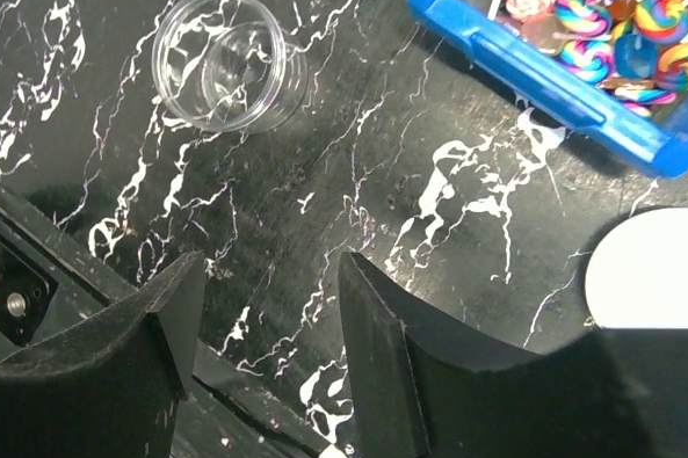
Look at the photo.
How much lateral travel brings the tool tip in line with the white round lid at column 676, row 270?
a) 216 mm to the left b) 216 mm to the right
b
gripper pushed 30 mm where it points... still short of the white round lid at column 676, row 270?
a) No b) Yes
b
